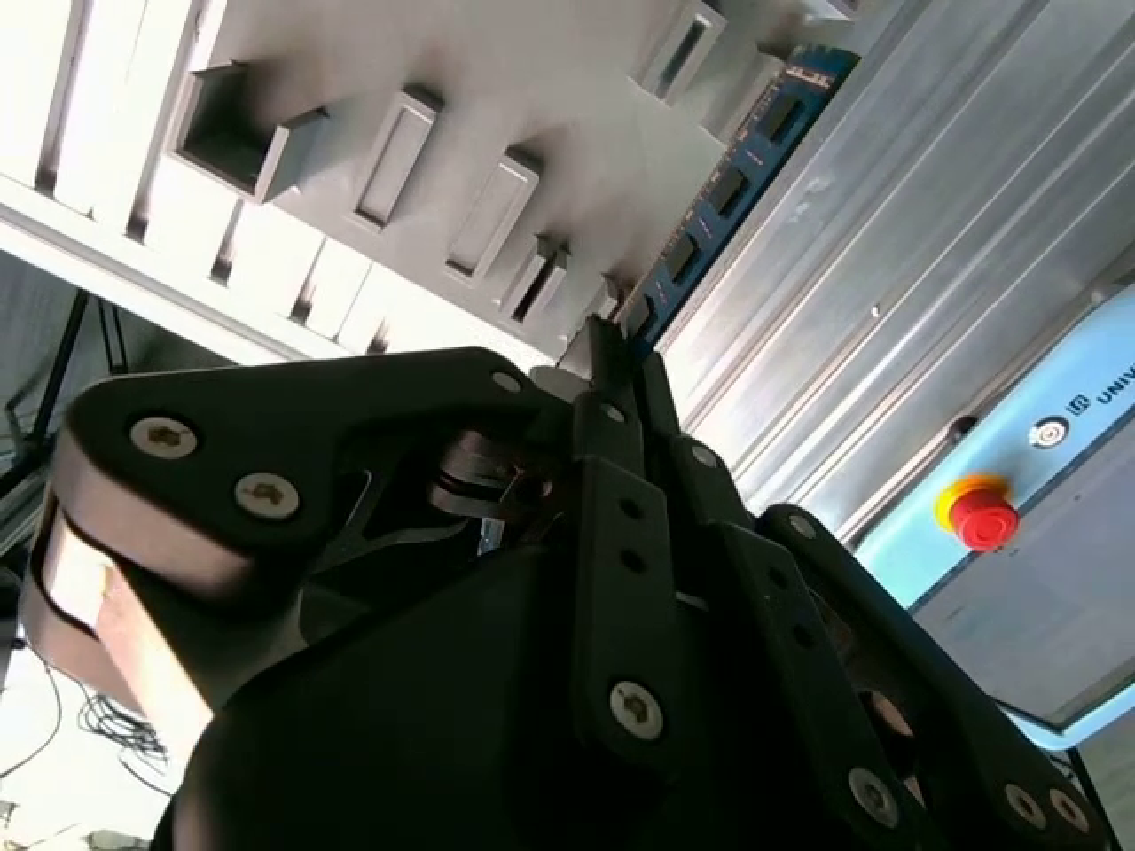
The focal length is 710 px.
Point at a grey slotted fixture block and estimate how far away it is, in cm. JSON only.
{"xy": [408, 124], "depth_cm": 28.0}
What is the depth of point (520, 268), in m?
0.313
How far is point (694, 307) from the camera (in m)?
0.334
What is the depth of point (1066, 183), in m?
0.304
